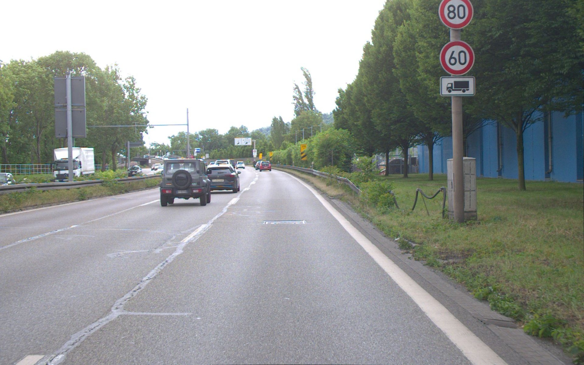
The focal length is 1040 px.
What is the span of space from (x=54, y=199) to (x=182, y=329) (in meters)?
31.3

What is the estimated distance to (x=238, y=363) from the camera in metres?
8.00

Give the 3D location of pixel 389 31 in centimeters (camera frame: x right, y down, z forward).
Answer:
(634, -939, 6675)

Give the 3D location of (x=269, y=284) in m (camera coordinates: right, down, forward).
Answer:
(-0.27, 1.33, 13.26)

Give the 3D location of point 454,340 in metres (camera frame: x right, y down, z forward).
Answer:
(1.44, 1.41, 9.11)

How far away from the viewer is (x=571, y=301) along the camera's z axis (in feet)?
34.5

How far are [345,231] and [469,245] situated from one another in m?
6.22

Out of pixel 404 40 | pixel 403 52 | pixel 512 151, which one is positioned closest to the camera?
pixel 403 52

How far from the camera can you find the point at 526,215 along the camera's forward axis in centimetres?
2543

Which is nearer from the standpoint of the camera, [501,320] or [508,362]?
[508,362]

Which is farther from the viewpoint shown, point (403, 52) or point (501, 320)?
point (403, 52)

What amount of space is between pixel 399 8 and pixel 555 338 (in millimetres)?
60061

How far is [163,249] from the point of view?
18.8m

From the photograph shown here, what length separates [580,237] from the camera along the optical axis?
1853 centimetres

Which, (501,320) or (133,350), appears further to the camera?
(501,320)

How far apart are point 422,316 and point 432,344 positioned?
162 cm

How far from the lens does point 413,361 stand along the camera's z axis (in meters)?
8.21

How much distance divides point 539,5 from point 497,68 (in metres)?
6.67

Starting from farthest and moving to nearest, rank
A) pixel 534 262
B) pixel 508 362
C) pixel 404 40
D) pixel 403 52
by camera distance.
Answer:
pixel 404 40
pixel 403 52
pixel 534 262
pixel 508 362

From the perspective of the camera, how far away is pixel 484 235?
19.9m

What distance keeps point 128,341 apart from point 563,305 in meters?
4.33

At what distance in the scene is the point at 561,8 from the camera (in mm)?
26307

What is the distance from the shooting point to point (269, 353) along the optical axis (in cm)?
849
